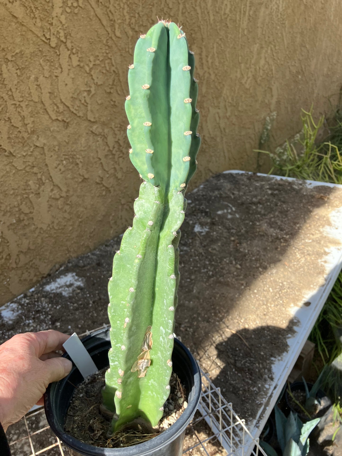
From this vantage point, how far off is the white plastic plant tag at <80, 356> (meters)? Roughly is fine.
Its depth is about 0.50 m.
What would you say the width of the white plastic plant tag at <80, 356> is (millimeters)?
Looks like 20 mm.
